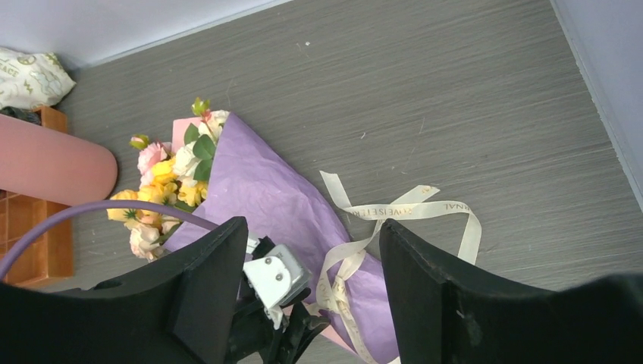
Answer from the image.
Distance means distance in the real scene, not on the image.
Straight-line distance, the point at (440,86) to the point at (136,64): 0.604 m.
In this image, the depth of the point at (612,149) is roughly 0.444 m.
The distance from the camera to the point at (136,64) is 0.680 m.
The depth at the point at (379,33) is 0.566 m.
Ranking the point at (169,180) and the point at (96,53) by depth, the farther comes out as the point at (96,53).
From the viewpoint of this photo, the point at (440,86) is 0.520 m away.
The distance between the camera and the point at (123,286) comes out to 0.072 m.
